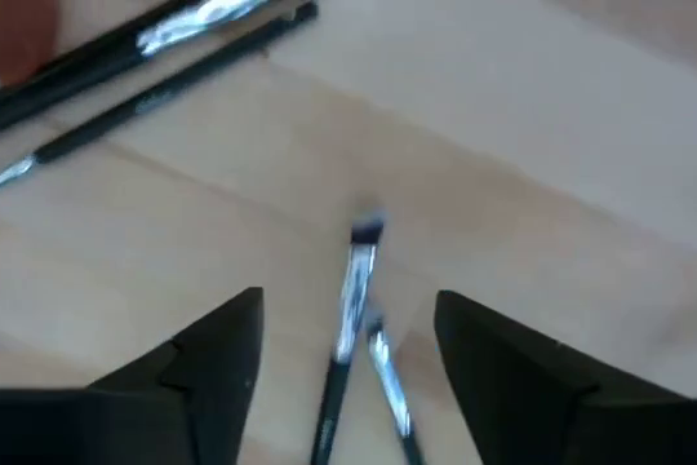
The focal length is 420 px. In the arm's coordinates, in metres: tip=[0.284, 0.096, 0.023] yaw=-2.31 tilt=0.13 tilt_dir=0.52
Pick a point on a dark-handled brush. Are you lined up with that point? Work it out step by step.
Dark-handled brush: pixel (367, 227)
Where the gripper would land: (355, 255)
Offset right in the image ≈ 0.003 m
Offset up in the image ≈ 0.010 m
Image right, in the arm's axes = (cos(yaw), sin(yaw)) = (cos(-2.31), sin(-2.31)) = (-0.674, -0.739)
Image up, in the arm's axes = (-sin(yaw), cos(yaw)) = (0.739, -0.674)
Move = offset right × image right + offset up × image up = 0.003 × (-0.674, -0.739) + 0.010 × (0.739, -0.674) = (0.005, -0.009) m
Goal = tip + move = (0.284, 0.096) + (0.005, -0.009) = (0.289, 0.087) m
Distance to move = √(0.005² + (-0.009)²) = 0.010 m
Lined up (within 0.02 m)? 0.010 < 0.02, so yes
